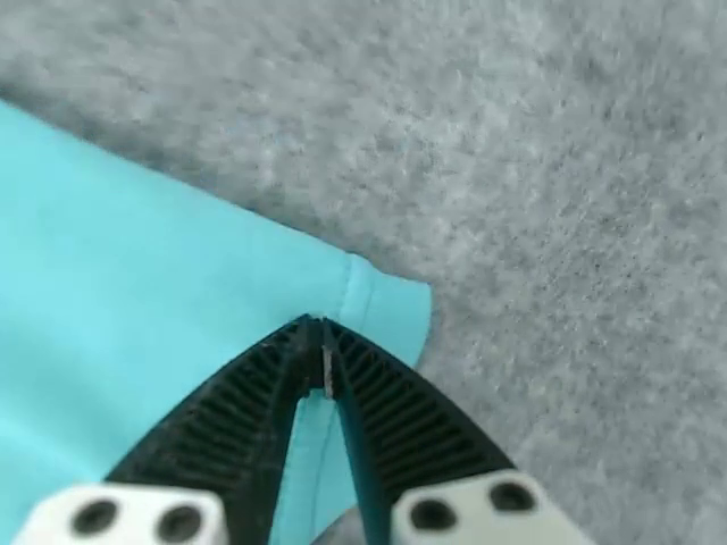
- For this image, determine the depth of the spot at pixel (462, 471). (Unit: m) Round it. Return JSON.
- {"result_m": 0.08}
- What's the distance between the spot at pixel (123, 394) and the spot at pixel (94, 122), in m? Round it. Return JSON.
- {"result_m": 0.07}
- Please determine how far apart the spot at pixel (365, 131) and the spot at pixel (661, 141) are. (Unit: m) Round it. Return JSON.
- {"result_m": 0.09}
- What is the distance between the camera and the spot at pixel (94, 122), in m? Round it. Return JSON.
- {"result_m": 0.13}
